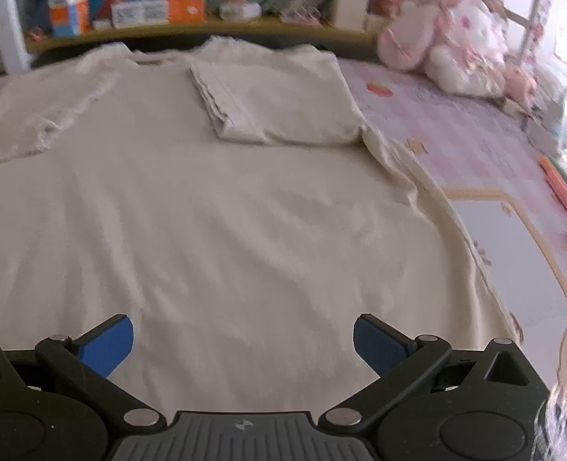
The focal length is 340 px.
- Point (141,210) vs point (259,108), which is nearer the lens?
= point (141,210)
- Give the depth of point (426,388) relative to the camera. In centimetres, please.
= 7
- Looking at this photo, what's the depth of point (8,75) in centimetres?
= 39
